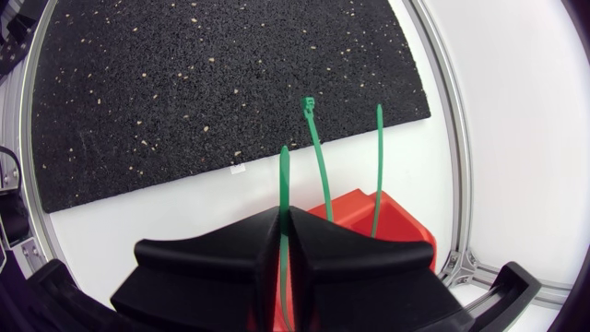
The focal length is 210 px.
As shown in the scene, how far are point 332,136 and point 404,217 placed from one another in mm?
115

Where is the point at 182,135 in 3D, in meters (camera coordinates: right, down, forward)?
(-0.097, -0.019, 0.178)

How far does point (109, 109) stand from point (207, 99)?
11.0 centimetres

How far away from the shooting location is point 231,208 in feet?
0.664

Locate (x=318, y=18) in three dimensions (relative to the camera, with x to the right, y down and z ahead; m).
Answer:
(0.041, -0.175, 0.225)

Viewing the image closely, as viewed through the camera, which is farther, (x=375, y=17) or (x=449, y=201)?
(x=449, y=201)

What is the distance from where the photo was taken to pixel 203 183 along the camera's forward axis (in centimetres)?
19.3

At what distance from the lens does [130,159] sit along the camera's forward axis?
161 mm

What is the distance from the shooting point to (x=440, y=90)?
0.318 meters

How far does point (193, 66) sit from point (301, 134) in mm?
132

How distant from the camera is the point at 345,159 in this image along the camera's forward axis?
0.796 feet

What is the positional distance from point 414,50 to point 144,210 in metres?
0.476

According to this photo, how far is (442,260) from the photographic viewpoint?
32.9 centimetres

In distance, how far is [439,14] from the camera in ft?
0.916

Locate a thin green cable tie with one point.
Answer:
(284, 171)

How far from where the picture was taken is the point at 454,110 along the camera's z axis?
30.2 centimetres

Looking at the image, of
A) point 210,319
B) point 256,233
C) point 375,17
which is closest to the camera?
point 210,319

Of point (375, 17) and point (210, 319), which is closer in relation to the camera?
point (210, 319)
